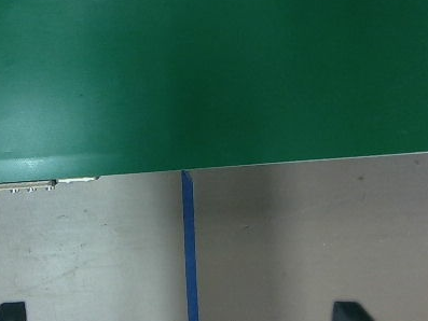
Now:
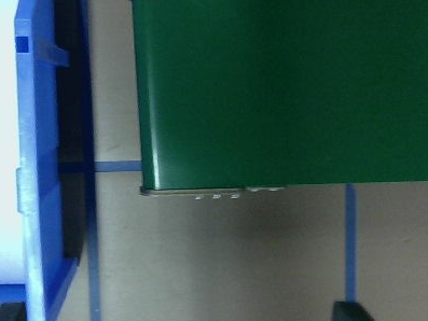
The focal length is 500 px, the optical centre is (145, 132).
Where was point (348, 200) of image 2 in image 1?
[185, 190]
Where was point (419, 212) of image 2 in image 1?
[258, 201]
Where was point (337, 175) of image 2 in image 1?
[146, 164]
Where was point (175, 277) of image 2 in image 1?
[19, 273]
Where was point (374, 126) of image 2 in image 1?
[180, 115]
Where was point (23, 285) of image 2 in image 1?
out of view
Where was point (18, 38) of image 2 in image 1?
out of view
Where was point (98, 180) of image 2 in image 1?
out of view
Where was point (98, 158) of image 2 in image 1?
out of view
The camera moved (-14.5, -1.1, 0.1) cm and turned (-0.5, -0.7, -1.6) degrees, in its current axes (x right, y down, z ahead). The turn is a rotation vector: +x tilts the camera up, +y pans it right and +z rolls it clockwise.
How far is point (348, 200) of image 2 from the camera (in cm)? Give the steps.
Match in image 1: (185, 190)
Lens distortion: small
Corrected for the turn = (185, 190) rotated by (0.5, 0.7, 1.6) degrees = (190, 187)
Disparity in x = 190 − 348 = -158 px
Pixels from centre = 190 − 145 = 45 px
Depth = (focal length × move right − pixels from centre × move ahead) ÷ disparity = (500 × (-14.5) − 45 × 0.1) ÷ (-158) = (-7250 − 4.5) ÷ (-158) = -7254.5 ÷ (-158) = 45.9 cm
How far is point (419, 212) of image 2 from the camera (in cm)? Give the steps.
Match in image 1: (258, 201)
Lens distortion: small
Corrected for the turn = (258, 201) rotated by (0.5, 0.7, 1.6) degrees = (262, 200)
Disparity in x = 262 − 419 = -157 px
Pixels from centre = 262 − 145 = 117 px
Depth = (focal length × move right − pixels from centre × move ahead) ÷ disparity = (500 × (-14.5) − 117 × 0.1) ÷ (-157) = (-7250 − 11.7) ÷ (-157) = -7261.7 ÷ (-157) = 46.3 cm
